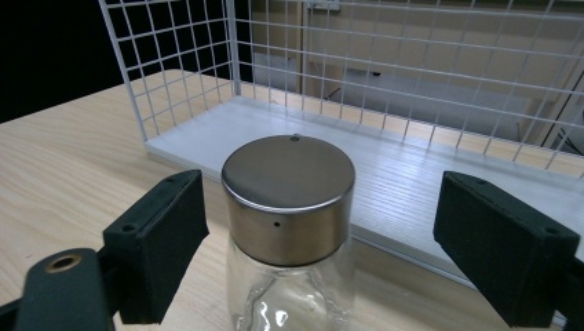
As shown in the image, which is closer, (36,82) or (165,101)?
(165,101)

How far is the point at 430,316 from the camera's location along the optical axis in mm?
174

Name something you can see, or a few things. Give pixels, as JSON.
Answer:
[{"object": "glass jar", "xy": [289, 275]}]

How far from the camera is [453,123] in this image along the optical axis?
1.57 meters

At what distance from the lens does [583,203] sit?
0.23m

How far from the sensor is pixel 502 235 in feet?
0.24

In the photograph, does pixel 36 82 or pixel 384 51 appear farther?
pixel 384 51

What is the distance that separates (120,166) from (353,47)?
4.684ft

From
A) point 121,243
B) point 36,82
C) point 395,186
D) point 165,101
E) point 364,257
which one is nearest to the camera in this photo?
point 121,243

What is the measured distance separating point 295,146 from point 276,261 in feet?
0.15

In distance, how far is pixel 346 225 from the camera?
112mm

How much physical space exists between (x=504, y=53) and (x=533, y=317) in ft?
4.78

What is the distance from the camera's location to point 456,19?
47.79 inches

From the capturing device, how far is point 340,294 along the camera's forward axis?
130 millimetres

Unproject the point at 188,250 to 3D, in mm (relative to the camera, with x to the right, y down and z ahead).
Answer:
(-29, 24, 85)

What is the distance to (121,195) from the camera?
265 millimetres

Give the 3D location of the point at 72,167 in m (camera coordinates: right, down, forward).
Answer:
(-0.222, 0.001, 0.301)

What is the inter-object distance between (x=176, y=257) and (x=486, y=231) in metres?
0.08
